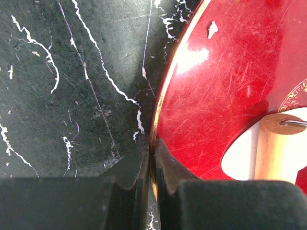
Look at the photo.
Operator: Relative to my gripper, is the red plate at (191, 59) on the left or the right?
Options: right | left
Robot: right
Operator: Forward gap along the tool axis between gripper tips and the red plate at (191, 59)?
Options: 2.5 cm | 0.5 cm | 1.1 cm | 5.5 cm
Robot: 2.5 cm
